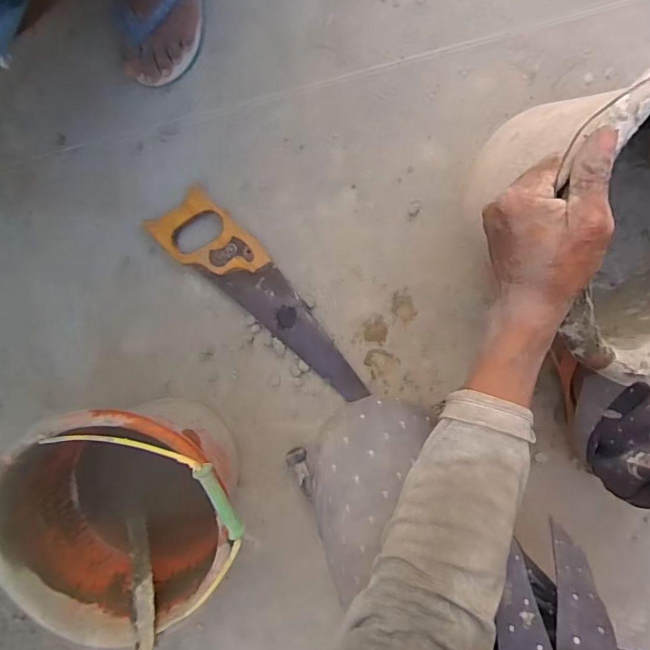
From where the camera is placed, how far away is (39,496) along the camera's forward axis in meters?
0.579

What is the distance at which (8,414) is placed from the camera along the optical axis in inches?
29.01

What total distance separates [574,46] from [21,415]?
0.938m

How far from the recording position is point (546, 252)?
0.299 metres

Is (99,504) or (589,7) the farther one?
(99,504)

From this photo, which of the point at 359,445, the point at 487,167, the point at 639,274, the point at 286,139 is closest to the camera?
the point at 359,445

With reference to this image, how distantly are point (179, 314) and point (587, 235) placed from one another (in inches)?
21.47

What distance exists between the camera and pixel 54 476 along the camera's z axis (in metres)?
0.588

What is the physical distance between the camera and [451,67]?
0.573 m

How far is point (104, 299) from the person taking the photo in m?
0.696

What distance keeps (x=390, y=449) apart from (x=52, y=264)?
59.8cm

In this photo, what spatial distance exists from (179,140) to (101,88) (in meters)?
0.136

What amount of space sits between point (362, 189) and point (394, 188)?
0.143 feet

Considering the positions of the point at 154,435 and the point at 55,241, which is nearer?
the point at 154,435

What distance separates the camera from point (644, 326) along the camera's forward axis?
0.462m

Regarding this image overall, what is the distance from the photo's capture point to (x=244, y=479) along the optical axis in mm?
691

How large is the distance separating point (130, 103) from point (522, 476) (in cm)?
65.3

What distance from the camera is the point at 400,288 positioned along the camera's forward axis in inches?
24.59

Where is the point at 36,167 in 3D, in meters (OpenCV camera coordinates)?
(-0.412, -0.226, 0.660)

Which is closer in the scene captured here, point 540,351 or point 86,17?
point 540,351

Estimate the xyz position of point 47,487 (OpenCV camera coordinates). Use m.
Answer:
(-0.344, 0.201, 0.585)

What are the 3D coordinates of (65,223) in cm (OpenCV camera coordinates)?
(-37.8, -14.8, 67.5)

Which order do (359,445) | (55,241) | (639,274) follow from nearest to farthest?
1. (359,445)
2. (639,274)
3. (55,241)
